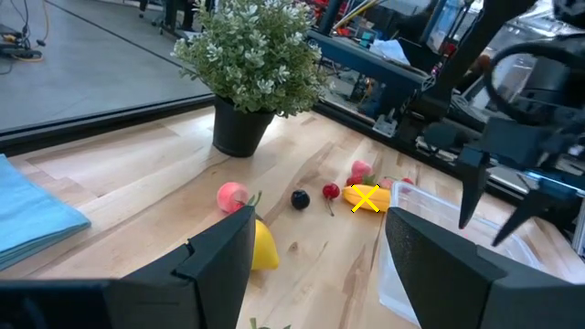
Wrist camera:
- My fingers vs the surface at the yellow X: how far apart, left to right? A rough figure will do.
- 4 inches to the right.
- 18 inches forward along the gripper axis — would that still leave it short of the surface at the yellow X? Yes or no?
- No.
